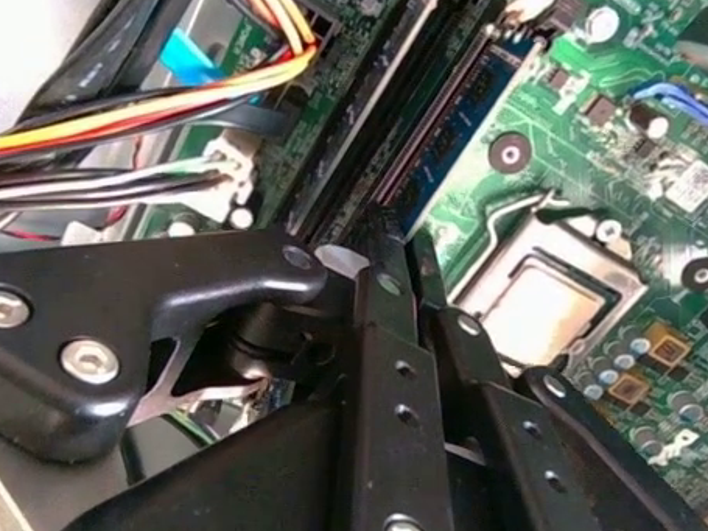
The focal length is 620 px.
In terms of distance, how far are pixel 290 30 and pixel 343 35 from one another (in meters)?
0.036

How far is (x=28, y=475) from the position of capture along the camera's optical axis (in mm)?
67

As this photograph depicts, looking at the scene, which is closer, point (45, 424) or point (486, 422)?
point (45, 424)

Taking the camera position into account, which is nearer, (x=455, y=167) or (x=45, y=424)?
(x=45, y=424)

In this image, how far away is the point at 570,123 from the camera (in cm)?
17.0

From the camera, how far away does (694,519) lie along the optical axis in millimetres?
97

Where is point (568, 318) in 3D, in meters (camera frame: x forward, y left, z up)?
(0.193, -0.067, -0.017)

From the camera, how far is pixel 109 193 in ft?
0.426

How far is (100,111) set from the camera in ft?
0.386

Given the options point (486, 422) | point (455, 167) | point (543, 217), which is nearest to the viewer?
point (486, 422)

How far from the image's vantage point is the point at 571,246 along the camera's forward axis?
0.598 feet

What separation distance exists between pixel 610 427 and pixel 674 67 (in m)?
0.101

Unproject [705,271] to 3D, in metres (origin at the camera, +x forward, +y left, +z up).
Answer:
(0.191, -0.109, -0.002)

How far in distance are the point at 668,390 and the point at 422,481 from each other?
17.1 centimetres

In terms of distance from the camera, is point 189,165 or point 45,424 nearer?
point 45,424

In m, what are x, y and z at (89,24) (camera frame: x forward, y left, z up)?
(0.109, 0.047, 0.043)

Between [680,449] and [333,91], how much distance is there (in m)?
0.182

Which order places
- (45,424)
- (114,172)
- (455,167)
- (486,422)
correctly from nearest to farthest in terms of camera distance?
1. (45,424)
2. (486,422)
3. (114,172)
4. (455,167)

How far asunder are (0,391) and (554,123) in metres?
0.149

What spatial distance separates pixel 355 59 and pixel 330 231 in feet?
0.154

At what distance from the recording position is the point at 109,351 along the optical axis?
7.6cm

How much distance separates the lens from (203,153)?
0.151 m

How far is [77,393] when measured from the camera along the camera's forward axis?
0.223 ft
